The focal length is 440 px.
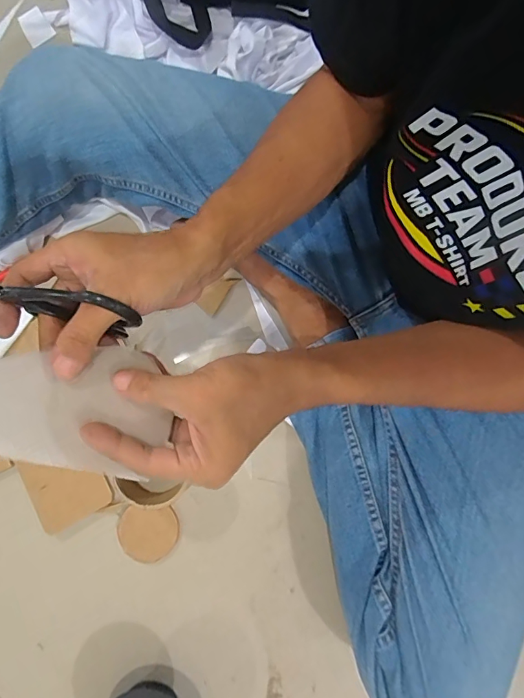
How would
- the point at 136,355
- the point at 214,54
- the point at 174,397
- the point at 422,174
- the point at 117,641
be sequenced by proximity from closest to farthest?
the point at 174,397
the point at 136,355
the point at 422,174
the point at 117,641
the point at 214,54

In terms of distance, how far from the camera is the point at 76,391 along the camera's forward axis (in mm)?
291

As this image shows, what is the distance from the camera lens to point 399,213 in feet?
1.281

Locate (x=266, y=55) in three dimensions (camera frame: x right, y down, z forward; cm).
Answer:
(0.5, -39.9, 55.8)

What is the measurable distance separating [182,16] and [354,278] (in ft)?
1.594

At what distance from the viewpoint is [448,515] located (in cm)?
44.6

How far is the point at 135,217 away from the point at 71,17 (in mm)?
332

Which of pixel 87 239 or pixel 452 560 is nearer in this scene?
pixel 87 239

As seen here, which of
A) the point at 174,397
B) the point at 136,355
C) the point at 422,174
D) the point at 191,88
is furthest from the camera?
the point at 191,88

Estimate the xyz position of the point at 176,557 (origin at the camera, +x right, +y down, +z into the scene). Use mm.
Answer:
(-104, 241, 530)

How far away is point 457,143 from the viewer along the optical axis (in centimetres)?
32.5

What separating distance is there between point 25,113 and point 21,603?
0.551 metres

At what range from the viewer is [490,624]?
0.433 metres

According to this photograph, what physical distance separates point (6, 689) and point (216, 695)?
0.237m

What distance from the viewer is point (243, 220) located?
0.317 metres

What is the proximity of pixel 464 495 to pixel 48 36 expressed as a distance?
30.96 inches

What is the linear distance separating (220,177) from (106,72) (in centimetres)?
15.7

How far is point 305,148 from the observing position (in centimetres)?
34.9

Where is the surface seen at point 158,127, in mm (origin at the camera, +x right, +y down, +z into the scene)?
(-109, -233, 427)

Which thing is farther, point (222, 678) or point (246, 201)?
point (222, 678)

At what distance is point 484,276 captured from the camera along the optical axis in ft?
1.080

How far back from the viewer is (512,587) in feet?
1.447
